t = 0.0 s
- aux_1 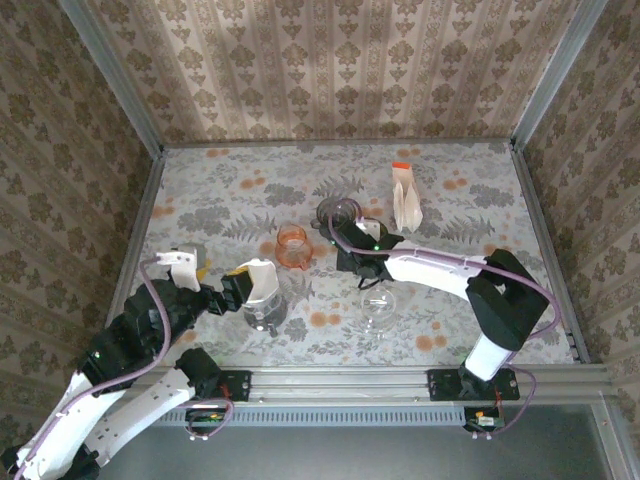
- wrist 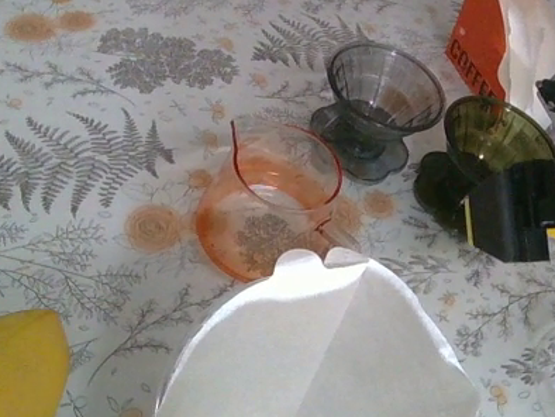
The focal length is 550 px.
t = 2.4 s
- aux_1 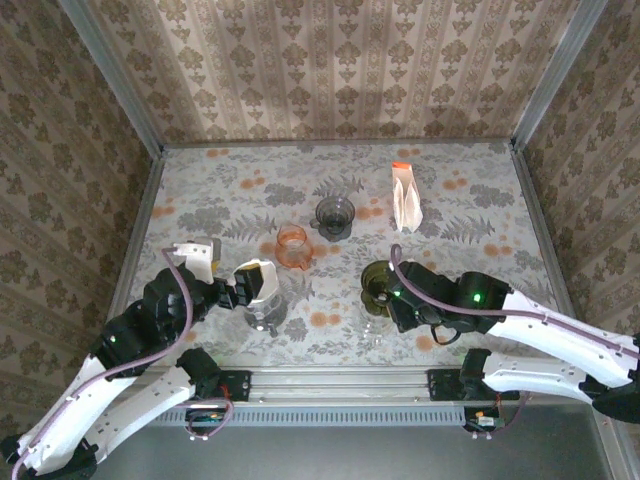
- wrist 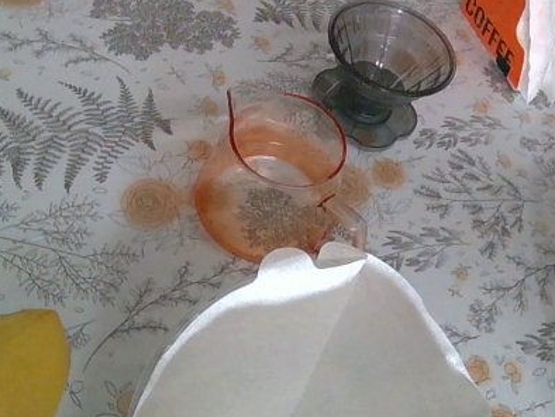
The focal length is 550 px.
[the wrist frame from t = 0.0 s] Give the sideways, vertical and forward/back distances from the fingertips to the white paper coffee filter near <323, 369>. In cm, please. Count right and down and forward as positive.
[-0.4, 11.2, 8.8]
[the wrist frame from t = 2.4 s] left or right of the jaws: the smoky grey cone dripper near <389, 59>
right
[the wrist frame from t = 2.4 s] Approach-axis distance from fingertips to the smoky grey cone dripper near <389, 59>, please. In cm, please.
37.6
